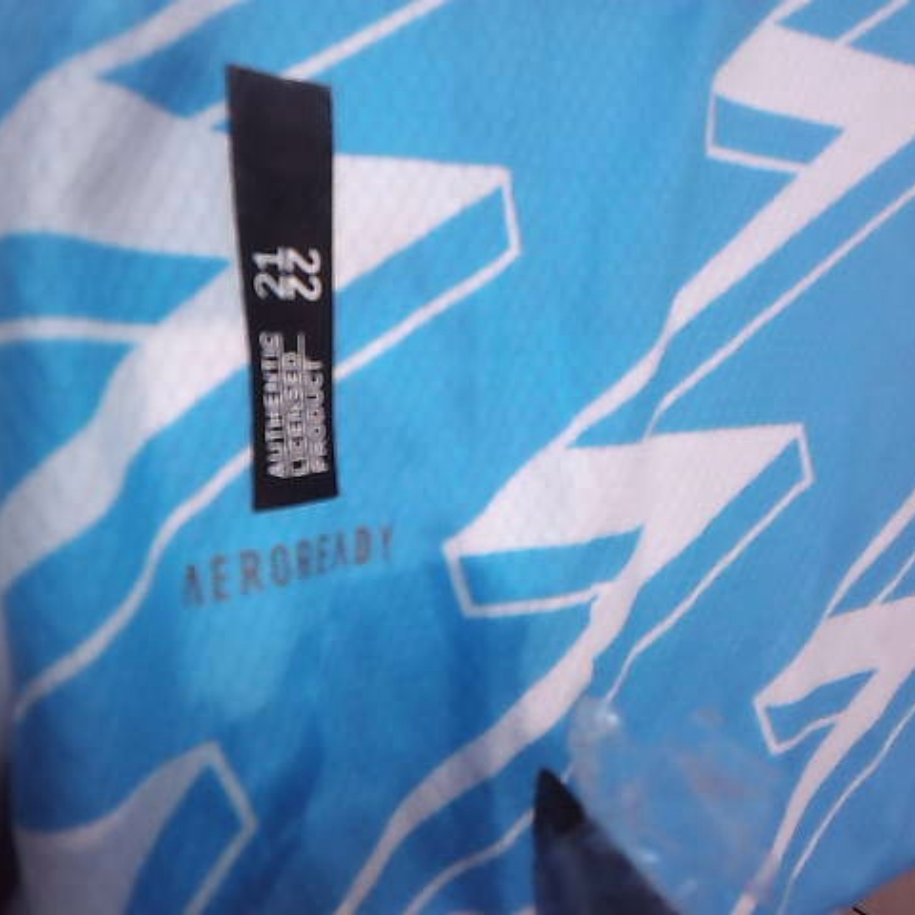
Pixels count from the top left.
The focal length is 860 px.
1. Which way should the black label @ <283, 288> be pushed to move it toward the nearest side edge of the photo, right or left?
left
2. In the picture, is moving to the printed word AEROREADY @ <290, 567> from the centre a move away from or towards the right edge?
away from
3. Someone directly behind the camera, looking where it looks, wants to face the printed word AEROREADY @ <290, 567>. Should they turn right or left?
left
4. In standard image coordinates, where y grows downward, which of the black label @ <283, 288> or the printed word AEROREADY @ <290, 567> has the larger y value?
the printed word AEROREADY
